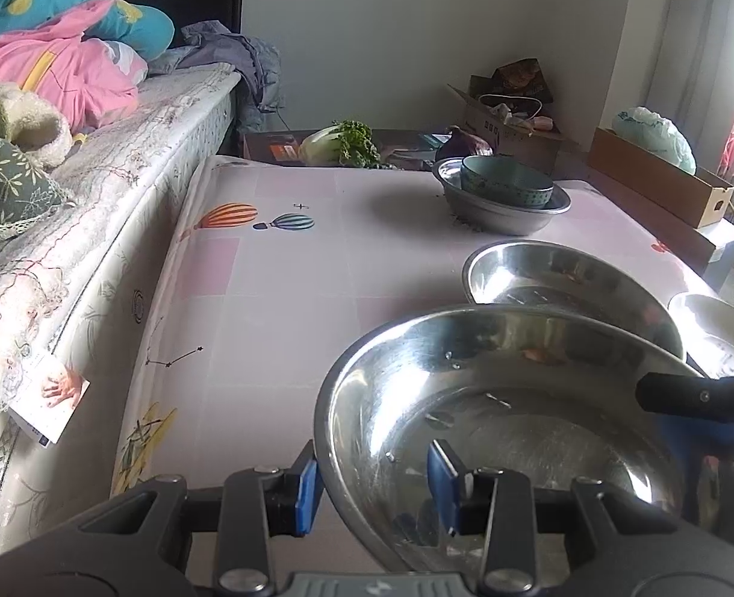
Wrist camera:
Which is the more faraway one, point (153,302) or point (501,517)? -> point (153,302)
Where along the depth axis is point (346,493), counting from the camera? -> 0.118 meters
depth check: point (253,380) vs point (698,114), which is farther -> point (698,114)
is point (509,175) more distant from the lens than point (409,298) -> yes
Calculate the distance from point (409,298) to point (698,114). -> 1.631 meters
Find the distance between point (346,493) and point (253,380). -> 0.181 meters
